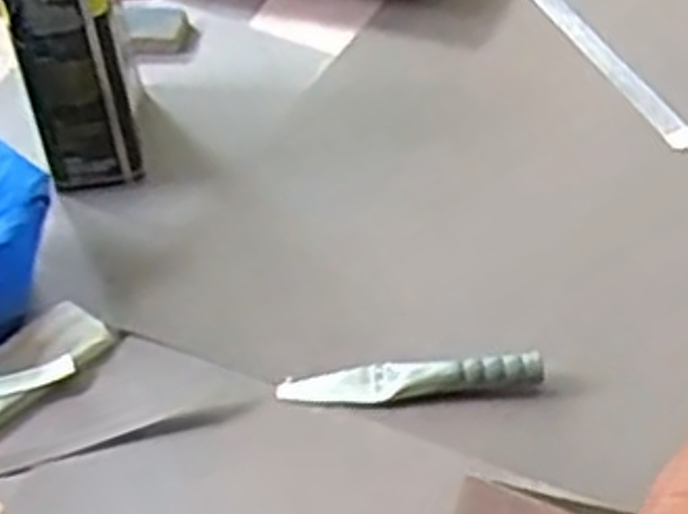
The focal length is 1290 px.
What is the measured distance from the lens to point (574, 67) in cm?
135.1

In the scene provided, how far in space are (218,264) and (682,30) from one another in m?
0.575

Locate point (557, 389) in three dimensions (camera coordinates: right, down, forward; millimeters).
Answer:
(167, 104, 1009)

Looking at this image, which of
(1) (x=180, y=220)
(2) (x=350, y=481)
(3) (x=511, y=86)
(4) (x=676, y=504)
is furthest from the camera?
(3) (x=511, y=86)

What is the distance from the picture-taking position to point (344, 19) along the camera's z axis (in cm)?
140.3

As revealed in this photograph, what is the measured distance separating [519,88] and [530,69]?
38 mm

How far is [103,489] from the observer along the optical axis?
3.177 feet

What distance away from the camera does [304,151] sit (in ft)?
4.240

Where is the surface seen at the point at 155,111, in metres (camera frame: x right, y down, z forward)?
(-0.184, -0.142, 1.281)

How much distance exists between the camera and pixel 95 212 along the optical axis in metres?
1.185

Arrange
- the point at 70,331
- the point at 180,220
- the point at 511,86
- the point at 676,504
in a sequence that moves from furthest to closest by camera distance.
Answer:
the point at 511,86 > the point at 180,220 > the point at 70,331 > the point at 676,504

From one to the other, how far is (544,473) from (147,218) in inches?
17.59

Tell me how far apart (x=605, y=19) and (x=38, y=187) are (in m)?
0.660

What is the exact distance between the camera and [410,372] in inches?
40.35

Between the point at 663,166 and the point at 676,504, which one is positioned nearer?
the point at 676,504

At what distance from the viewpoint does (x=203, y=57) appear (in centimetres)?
137.6

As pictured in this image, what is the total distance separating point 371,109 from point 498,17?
0.619 feet

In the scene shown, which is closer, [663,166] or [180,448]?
[180,448]

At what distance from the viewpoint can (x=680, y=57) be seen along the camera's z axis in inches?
53.30

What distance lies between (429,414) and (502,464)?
0.073m

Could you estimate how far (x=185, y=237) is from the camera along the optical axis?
117.3cm

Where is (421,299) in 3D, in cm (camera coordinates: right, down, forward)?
(7.0, 3.9, 116.8)

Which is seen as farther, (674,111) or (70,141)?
(674,111)
